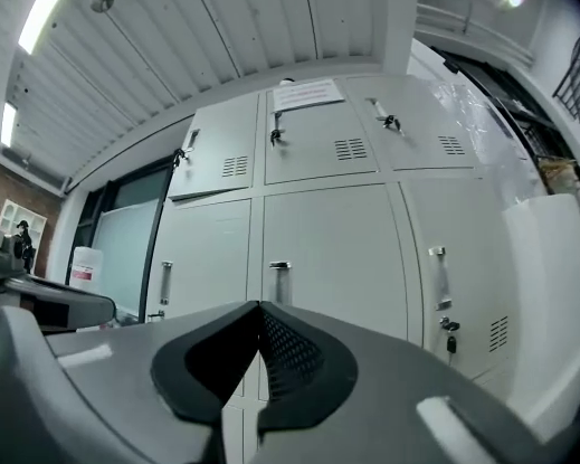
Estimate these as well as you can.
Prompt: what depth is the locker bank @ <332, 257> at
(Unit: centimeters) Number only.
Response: 30.6

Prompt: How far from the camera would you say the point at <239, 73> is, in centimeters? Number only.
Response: 117.1

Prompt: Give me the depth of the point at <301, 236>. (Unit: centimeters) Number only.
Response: 32.7

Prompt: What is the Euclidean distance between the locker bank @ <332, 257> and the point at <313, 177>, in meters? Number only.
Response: 0.176

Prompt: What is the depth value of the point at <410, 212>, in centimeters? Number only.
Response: 30.6

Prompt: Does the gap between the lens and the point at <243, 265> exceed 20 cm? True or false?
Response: true

